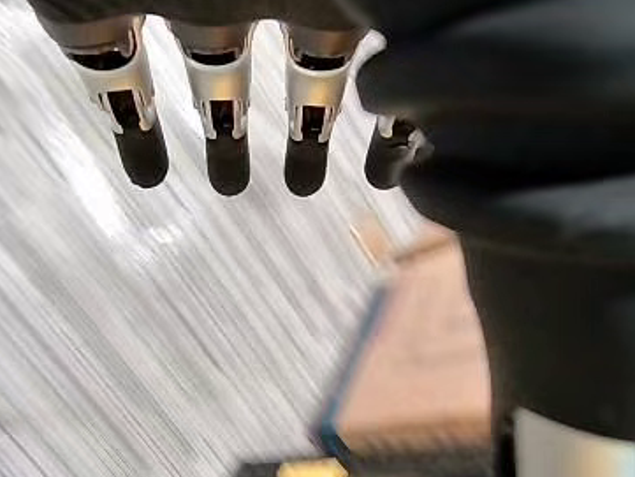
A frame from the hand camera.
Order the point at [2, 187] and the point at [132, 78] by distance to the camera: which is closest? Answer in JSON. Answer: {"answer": "point at [132, 78]"}
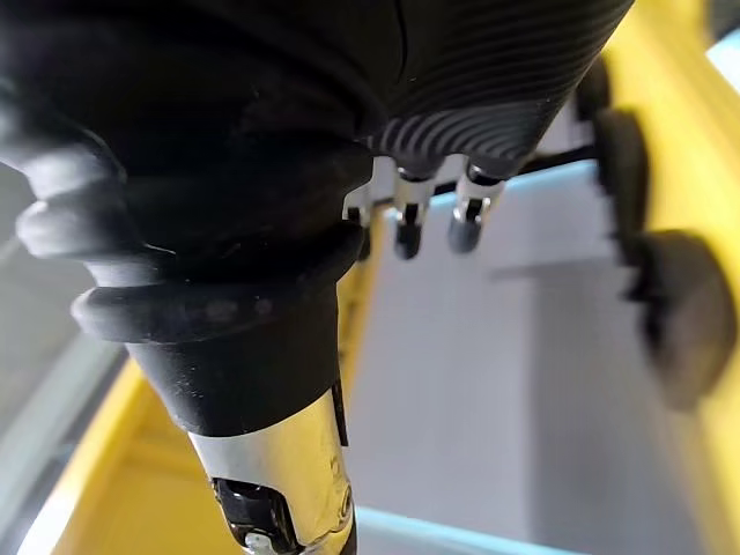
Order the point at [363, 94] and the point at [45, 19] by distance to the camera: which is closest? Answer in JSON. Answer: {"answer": "point at [45, 19]"}
